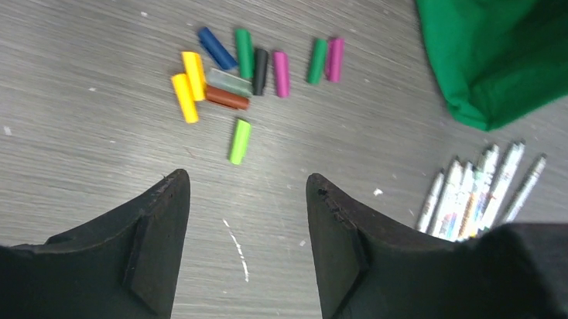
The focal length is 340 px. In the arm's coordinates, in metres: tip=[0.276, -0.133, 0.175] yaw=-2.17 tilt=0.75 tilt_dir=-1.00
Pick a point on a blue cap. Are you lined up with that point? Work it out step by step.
Blue cap: at (210, 43)
Going straight down, the gripper lands at: (187, 128)
Gap right in the image ≈ 0.019 m
Gap up in the image ≈ 0.072 m
Image right, in the arm's axes = (cos(yaw), sin(yaw)) = (cos(-2.17), sin(-2.17)) = (-0.564, -0.826)
Image up, in the arm's axes = (-sin(yaw), cos(yaw)) = (0.826, -0.564)
Move = gap right · image right + gap up · image up = 0.019 · (-0.564, -0.826) + 0.072 · (0.826, -0.564) = (0.049, -0.056) m
Goal = tip + move = (0.276, -0.133) + (0.049, -0.056) = (0.325, -0.189) m
Distance to move = √(0.049² + (-0.056)²) = 0.074 m
Lined up (within 0.02 m)? 0.074 ≥ 0.02, so no
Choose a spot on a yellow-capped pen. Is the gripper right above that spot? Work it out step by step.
Yellow-capped pen: at (180, 80)
Going straight down, the gripper lands at: (187, 128)
Gap right in the image ≈ -0.007 m
Gap up in the image ≈ 0.042 m
Image right, in the arm's axes = (cos(yaw), sin(yaw)) = (cos(-2.17), sin(-2.17)) = (-0.564, -0.826)
Image up, in the arm's axes = (-sin(yaw), cos(yaw)) = (0.826, -0.564)
Move = gap right · image right + gap up · image up = -0.007 · (-0.564, -0.826) + 0.042 · (0.826, -0.564) = (0.039, -0.018) m
Goal = tip + move = (0.276, -0.133) + (0.039, -0.018) = (0.315, -0.151) m
Distance to move = √(0.039² + (-0.018)²) = 0.043 m
Lined up (within 0.02 m)? 0.043 ≥ 0.02, so no
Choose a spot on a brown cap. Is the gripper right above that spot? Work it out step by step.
Brown cap: at (219, 96)
Going straight down, the gripper lands at: (187, 128)
Gap right in the image ≈ 0.026 m
Gap up in the image ≈ 0.029 m
Image right, in the arm's axes = (cos(yaw), sin(yaw)) = (cos(-2.17), sin(-2.17)) = (-0.564, -0.826)
Image up, in the arm's axes = (-sin(yaw), cos(yaw)) = (0.826, -0.564)
Move = gap right · image right + gap up · image up = 0.026 · (-0.564, -0.826) + 0.029 · (0.826, -0.564) = (0.009, -0.038) m
Goal = tip + move = (0.276, -0.133) + (0.009, -0.038) = (0.285, -0.171) m
Distance to move = √(0.009² + (-0.038)²) = 0.039 m
Lined up (within 0.02 m)? 0.039 ≥ 0.02, so no
